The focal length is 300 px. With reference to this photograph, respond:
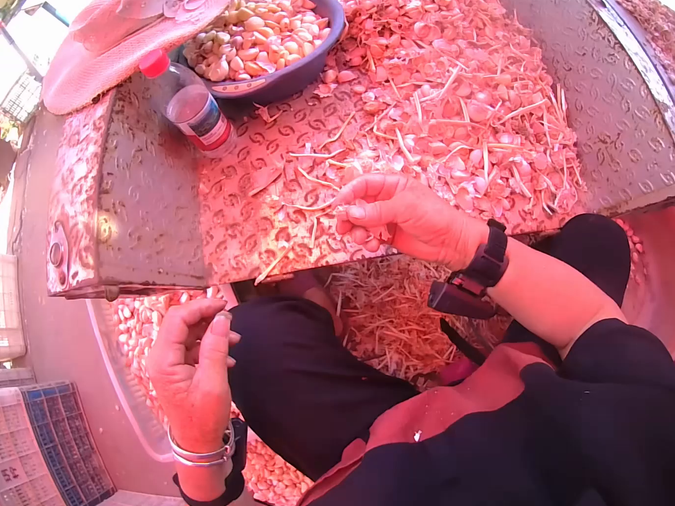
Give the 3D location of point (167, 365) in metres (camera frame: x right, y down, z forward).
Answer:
(-0.118, 0.076, 0.175)

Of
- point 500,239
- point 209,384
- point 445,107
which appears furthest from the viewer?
point 445,107

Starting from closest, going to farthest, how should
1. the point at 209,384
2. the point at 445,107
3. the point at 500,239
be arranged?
the point at 209,384
the point at 500,239
the point at 445,107

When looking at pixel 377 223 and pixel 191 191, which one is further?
pixel 191 191

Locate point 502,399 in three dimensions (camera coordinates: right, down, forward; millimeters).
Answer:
(163, 143, 242)

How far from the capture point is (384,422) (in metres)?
0.280

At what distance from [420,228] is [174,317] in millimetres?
216

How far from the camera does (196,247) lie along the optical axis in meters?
0.416

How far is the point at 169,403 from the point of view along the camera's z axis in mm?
169

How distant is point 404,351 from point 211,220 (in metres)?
0.523

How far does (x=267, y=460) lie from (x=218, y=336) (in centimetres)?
66.2

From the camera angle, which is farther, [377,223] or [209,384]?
[377,223]

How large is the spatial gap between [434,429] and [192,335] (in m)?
0.254

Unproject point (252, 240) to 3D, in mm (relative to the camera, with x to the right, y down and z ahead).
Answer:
(-124, -20, 428)

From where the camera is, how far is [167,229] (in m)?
0.344

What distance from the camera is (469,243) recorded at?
26.7cm

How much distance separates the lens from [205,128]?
0.359 m

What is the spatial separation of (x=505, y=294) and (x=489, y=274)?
0.030 m

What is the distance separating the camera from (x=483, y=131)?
39.3 centimetres

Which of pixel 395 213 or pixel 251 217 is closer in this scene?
pixel 395 213

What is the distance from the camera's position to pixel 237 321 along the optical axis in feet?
1.114

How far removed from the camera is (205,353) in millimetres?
194

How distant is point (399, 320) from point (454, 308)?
0.412 metres
